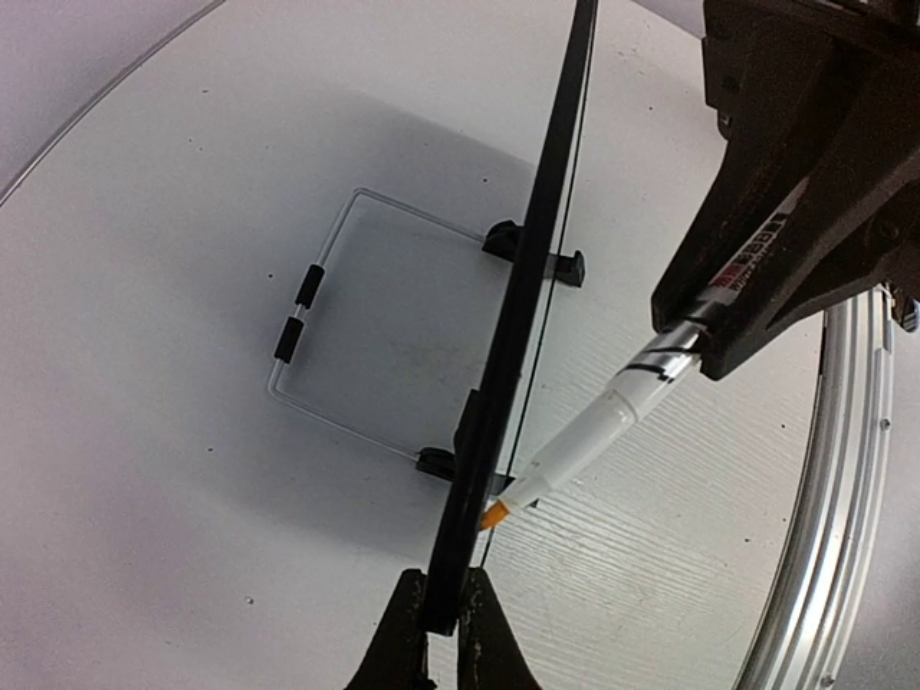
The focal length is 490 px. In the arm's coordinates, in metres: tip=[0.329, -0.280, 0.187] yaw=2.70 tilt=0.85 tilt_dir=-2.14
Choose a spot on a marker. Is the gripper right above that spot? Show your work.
Marker: at (669, 358)
Where the gripper would land: (449, 583)
Offset right in the picture ≈ 0.038 m
Offset up in the picture ≈ 0.041 m
Picture right, in the arm's axes = (cos(yaw), sin(yaw)) = (cos(2.70), sin(2.70)) = (-0.904, 0.427)
Picture up, in the arm's axes = (-sin(yaw), cos(yaw)) = (-0.427, -0.904)
Move = offset right × picture right + offset up × picture up = 0.038 × (-0.904, 0.427) + 0.041 × (-0.427, -0.904) = (-0.052, -0.021) m
Target = tip + move = (0.329, -0.280) + (-0.052, -0.021) = (0.277, -0.301) m
Distance to move = √((-0.052)² + (-0.021)²) = 0.056 m
Lined up (within 0.02 m)? 0.056 ≥ 0.02, so no
